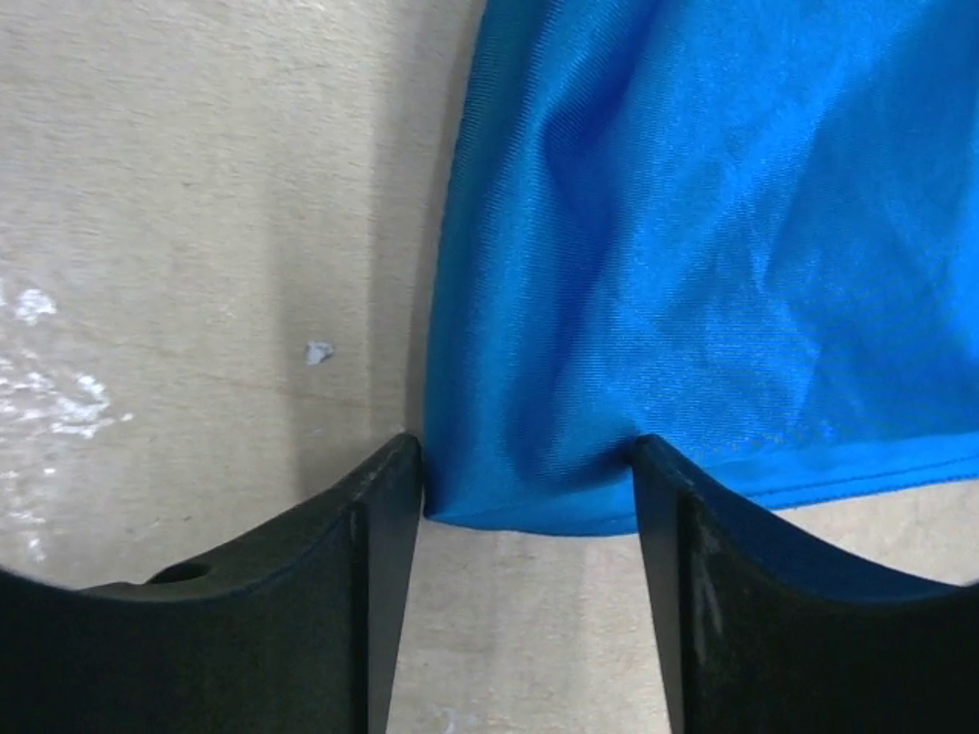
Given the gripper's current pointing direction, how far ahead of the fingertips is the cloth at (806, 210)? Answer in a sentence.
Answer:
The approach depth from the fingertips to the cloth at (806, 210) is about 6.1 cm.
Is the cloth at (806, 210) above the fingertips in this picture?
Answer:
Yes.
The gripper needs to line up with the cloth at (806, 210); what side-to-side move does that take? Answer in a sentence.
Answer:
To be in line with the cloth at (806, 210), the fingertips should slide 7.3 cm right.
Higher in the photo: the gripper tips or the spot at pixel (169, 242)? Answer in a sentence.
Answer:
The spot at pixel (169, 242) is higher in the photo.
